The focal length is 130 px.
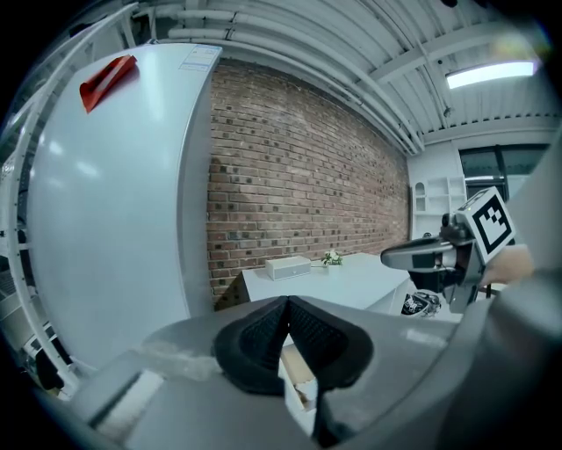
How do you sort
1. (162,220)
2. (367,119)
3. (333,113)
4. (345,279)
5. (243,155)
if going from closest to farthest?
(162,220)
(345,279)
(243,155)
(333,113)
(367,119)

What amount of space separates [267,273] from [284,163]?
2.478 ft

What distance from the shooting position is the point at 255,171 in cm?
80.7

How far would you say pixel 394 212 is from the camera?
1.715 metres

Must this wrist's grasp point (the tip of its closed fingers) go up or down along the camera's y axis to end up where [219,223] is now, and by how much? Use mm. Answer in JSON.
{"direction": "up", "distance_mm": 91}

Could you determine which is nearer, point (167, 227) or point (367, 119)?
point (167, 227)

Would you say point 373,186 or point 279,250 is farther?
point 373,186

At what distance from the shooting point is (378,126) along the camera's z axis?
143.3cm

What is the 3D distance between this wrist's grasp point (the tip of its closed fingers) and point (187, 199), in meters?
0.298

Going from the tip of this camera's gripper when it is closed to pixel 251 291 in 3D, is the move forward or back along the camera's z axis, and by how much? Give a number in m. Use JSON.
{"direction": "forward", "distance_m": 0.452}

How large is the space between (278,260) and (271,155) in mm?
714

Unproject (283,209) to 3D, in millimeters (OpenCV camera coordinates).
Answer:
(-18, -142, 911)

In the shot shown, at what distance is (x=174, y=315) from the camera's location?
169 mm

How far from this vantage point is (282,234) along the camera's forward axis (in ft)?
3.015

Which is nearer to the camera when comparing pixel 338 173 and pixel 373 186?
pixel 338 173

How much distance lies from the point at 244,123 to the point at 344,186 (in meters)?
1.000

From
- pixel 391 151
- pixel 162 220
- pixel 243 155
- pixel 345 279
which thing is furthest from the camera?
pixel 391 151

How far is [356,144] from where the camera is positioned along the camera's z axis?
4.061ft

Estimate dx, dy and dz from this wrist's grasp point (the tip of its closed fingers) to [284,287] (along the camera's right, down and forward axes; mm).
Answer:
(-12, 226, 497)

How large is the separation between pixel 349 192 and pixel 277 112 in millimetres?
956

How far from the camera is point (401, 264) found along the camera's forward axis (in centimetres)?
15.0

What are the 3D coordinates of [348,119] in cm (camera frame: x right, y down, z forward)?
(72.0, -127.3, 118.2)

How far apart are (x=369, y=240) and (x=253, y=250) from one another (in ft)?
4.327

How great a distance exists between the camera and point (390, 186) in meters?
1.624

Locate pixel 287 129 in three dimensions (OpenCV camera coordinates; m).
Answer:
(0.014, -0.779, 0.880)

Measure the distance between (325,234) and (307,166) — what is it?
1.880ft

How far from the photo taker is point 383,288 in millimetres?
566
